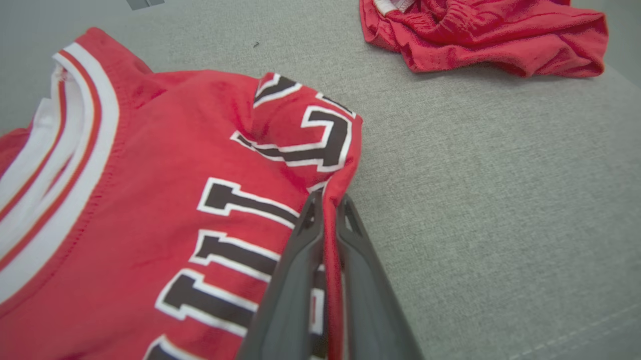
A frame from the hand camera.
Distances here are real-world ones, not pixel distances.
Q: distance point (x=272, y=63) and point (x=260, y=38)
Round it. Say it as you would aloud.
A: four centimetres
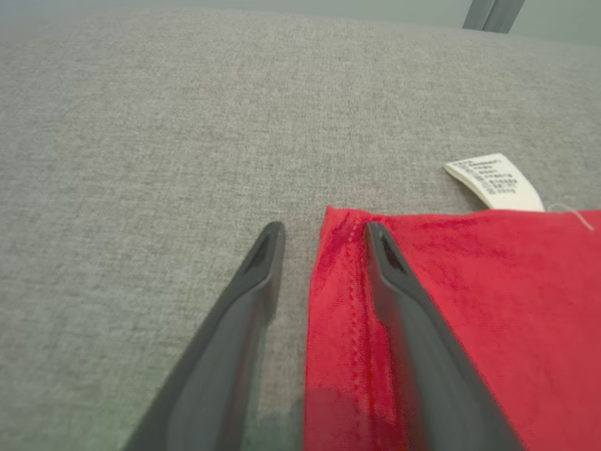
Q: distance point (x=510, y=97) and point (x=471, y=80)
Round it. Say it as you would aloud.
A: two centimetres
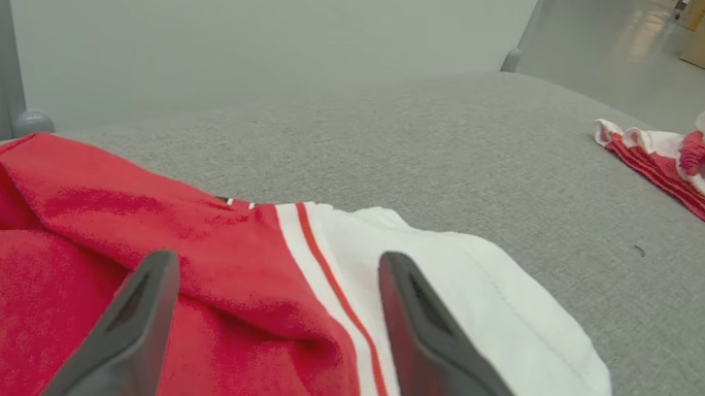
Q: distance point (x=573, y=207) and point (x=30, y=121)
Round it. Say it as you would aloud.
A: fifty-one centimetres
